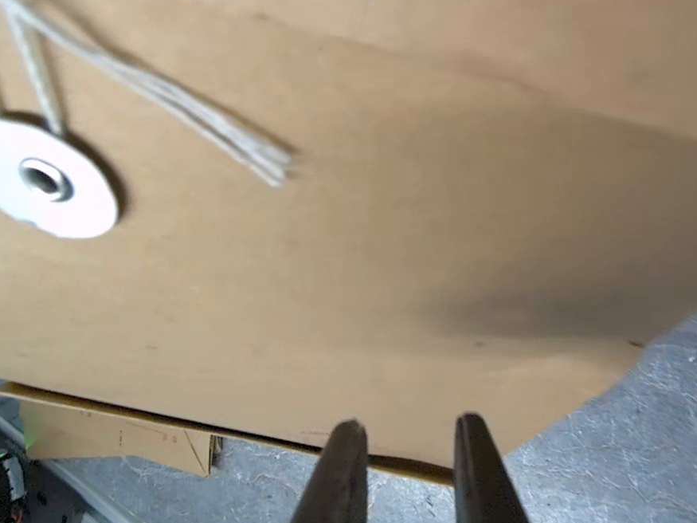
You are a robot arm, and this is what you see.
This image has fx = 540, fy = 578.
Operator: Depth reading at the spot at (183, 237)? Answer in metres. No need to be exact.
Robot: 0.11 metres
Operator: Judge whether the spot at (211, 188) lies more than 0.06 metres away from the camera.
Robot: yes
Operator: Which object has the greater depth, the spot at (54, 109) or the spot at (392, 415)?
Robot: the spot at (392, 415)
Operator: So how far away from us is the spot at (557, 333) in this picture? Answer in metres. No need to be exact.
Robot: 0.11 metres
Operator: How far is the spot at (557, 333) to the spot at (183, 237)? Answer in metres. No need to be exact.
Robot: 0.08 metres
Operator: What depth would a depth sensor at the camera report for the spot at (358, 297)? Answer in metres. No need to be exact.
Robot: 0.12 metres
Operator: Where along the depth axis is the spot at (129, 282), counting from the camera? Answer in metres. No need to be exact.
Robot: 0.13 metres
